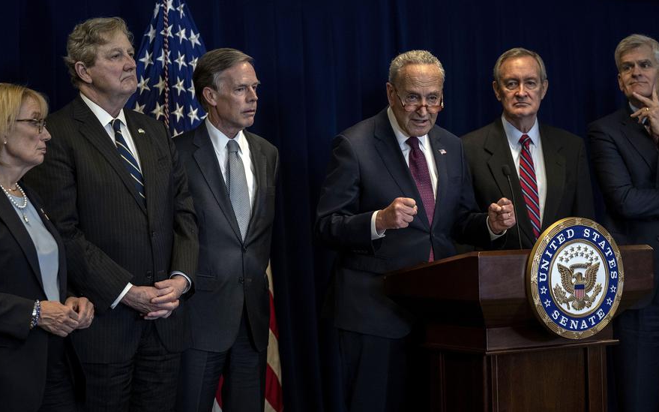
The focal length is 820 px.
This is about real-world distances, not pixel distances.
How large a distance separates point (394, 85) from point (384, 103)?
3.95 feet

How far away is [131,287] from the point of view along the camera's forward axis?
284 centimetres

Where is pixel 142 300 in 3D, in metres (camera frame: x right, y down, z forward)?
(-0.65, 0.33, 2.85)

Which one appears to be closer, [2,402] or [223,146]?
[2,402]

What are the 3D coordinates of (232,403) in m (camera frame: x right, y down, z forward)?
(-0.39, 0.79, 3.28)

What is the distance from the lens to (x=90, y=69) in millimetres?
3091

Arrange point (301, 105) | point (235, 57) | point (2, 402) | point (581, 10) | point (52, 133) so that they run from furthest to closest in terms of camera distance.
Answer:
point (581, 10) > point (301, 105) > point (235, 57) > point (52, 133) > point (2, 402)

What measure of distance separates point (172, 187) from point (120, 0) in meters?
1.36

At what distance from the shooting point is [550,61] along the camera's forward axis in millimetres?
5079

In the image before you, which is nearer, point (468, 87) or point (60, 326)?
point (60, 326)

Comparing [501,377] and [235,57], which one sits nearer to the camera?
[501,377]

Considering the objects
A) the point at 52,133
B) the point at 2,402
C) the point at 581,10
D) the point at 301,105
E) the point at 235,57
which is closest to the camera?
the point at 2,402

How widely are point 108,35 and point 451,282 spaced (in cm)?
161

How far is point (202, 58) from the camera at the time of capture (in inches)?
140

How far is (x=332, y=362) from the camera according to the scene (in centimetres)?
435

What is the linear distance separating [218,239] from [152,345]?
19.6 inches

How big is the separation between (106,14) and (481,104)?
7.12 ft

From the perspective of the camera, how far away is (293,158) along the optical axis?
4294 millimetres

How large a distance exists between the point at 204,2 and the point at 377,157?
1535 millimetres

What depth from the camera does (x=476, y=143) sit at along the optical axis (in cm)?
383

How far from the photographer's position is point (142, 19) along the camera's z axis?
13.3ft

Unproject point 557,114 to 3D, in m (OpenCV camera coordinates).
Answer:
(1.41, -0.57, 5.08)

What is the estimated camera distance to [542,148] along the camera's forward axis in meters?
3.86
